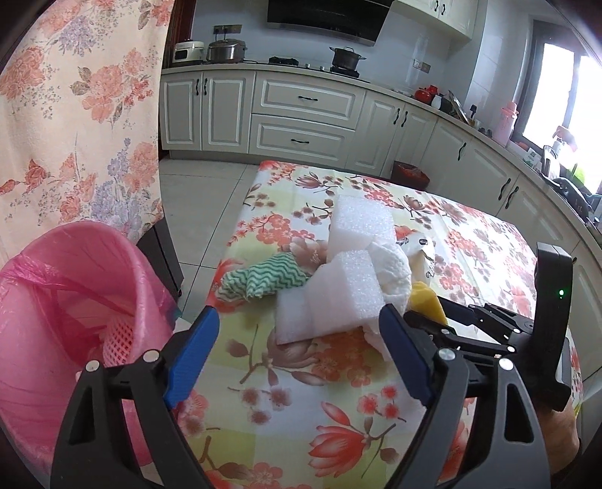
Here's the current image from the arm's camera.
line length the spot at pixel 237,248 to the spot at pixel 305,77 (cm) ... 144.7
the spot at pixel 256,128 distance from lens (cm) ... 146.5
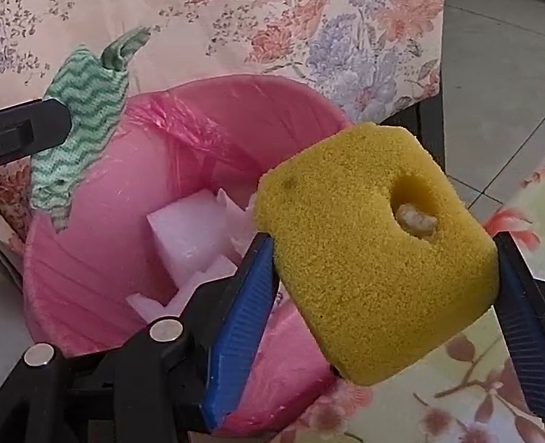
line length the spot at pixel 288,49 to the spot at pixel 495,169 (cm) ... 79.9
the spot at pixel 18,286 distance from lens (cm) ... 39.9
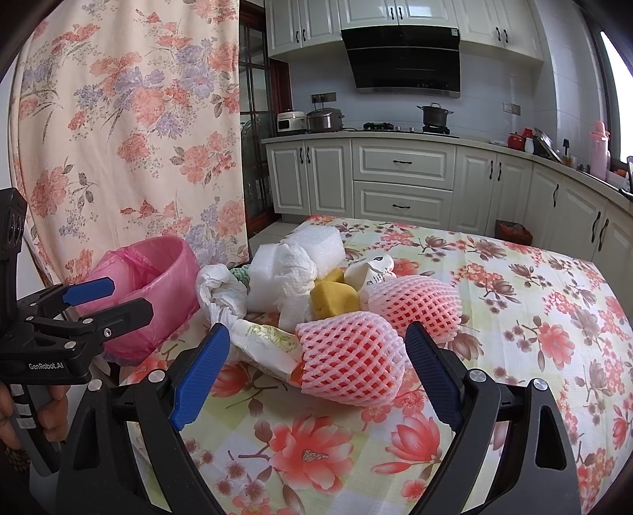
line length the spot at pixel 382,206 to the spot at pixel 490,373 (cm) ... 164.4
the spot at pixel 490,373 distance from lens (cm) ... 19.9
